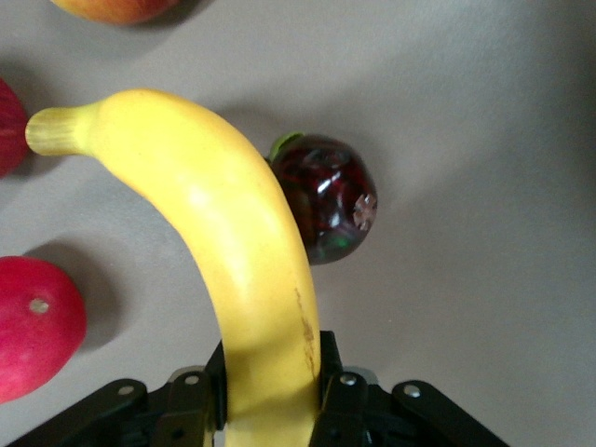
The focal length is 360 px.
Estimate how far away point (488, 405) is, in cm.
23.2
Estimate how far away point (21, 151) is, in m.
0.197
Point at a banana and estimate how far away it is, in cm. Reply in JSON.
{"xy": [177, 153], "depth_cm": 11.4}
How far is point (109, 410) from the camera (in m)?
0.100
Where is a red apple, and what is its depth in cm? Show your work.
Location: (42, 307)
Edges: (43, 261), (43, 384)
Size in pixels = 384 - 261 = 123 px
Real size ~ 6.7 cm
Depth = focal length * real size / size in pixels = 360 * 6.7 / 123 = 19.6 cm
